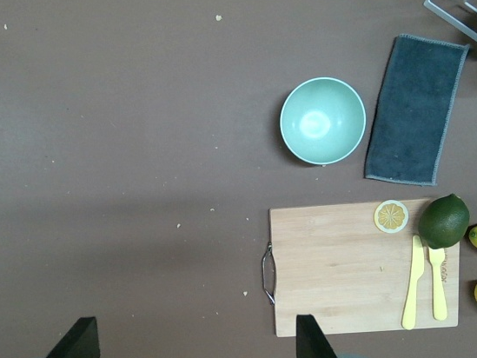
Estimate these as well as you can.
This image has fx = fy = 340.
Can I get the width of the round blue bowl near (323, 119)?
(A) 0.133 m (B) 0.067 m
(A)
